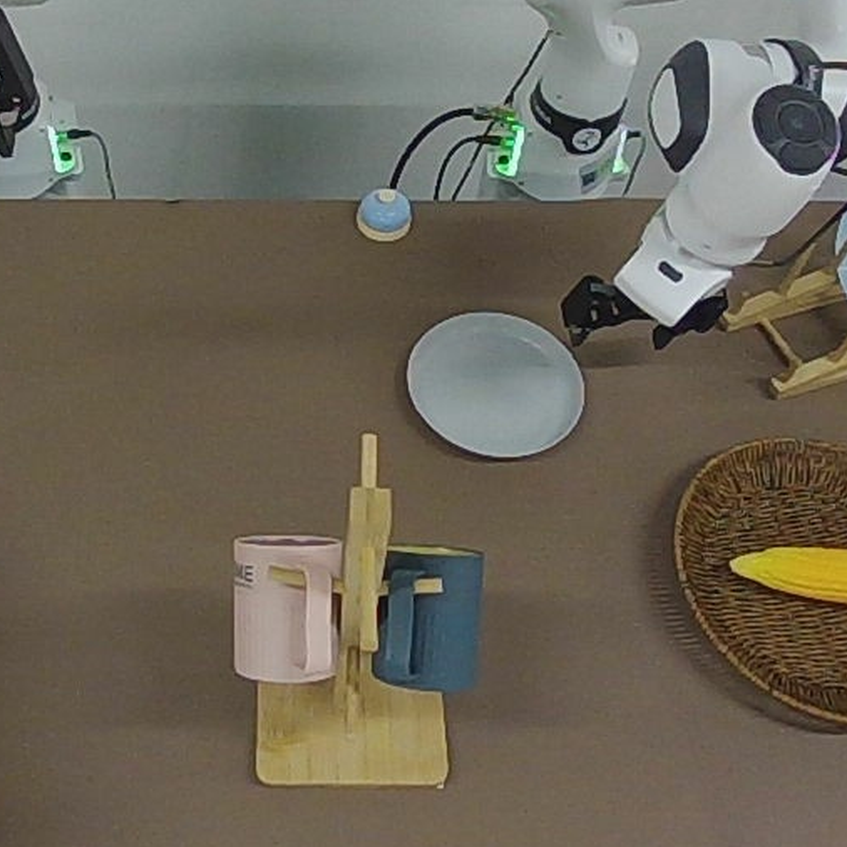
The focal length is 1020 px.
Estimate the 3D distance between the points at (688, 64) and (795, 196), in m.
0.143
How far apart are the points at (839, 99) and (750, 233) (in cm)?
13.4
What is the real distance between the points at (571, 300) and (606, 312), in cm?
3.8
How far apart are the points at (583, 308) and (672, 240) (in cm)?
13.3
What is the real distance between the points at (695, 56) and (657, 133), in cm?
6.7
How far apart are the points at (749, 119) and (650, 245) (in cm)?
14.2
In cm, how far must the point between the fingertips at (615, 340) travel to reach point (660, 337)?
4.5
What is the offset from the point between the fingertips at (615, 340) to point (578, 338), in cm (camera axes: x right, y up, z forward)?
-4.5, 0.1, -2.4
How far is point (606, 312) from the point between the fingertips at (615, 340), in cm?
7.3
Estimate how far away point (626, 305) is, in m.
0.980
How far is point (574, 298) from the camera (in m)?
0.997
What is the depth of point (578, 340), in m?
1.046
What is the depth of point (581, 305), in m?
0.982
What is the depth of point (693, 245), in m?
0.853
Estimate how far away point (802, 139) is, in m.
0.755
